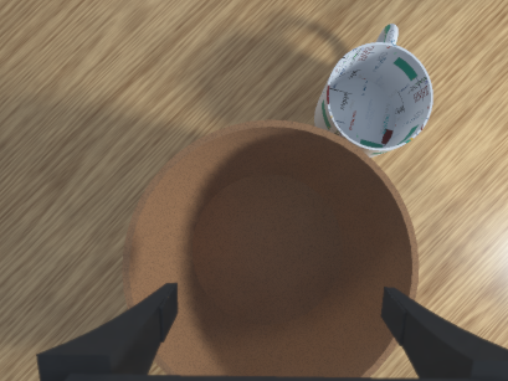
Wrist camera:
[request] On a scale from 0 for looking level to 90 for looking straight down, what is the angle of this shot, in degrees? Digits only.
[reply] 87
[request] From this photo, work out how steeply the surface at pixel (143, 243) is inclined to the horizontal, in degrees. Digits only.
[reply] 88
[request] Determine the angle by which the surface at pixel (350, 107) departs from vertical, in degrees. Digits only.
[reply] 90
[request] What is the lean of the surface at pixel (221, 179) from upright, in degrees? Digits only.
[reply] 23
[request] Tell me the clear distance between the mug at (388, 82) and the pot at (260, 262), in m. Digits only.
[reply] 0.016
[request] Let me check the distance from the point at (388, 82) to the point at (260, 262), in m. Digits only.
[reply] 0.207
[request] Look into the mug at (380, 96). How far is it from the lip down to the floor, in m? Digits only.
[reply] 0.064
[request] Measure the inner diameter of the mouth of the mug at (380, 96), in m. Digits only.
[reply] 0.081
